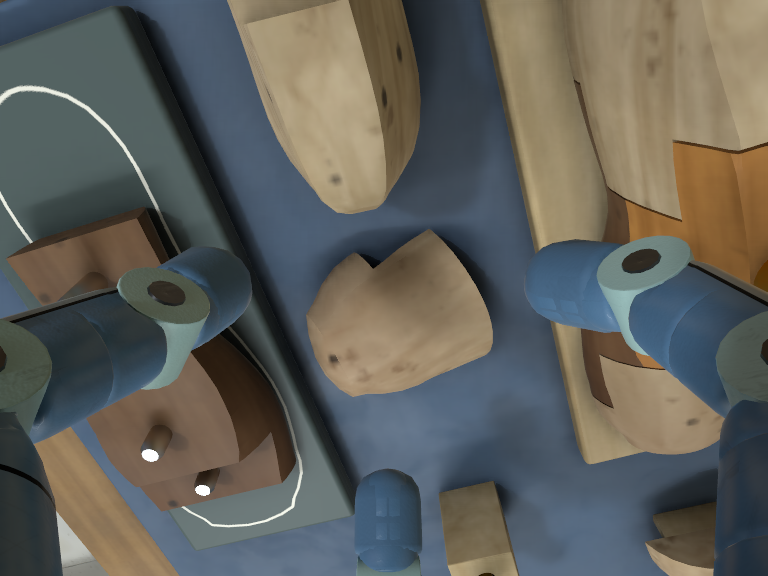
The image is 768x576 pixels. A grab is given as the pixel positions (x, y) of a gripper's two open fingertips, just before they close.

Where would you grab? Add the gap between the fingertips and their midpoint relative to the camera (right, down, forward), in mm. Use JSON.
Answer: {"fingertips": [[286, 322], [515, 305]], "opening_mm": 90, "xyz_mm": [6, 10, 217]}

